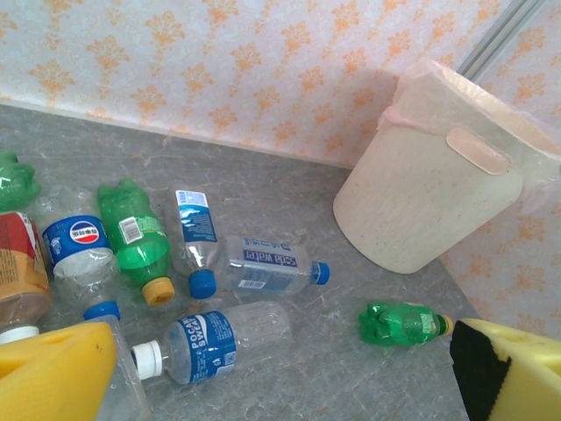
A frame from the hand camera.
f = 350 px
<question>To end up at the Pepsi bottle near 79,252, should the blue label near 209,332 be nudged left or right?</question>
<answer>left</answer>
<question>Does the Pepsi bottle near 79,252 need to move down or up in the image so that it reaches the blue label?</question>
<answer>down</answer>
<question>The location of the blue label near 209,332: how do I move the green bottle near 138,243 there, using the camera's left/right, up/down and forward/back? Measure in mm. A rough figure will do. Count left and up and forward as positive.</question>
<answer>[-83, -81, -41]</answer>
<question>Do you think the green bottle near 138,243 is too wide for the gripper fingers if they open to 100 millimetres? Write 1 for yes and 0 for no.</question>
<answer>0</answer>
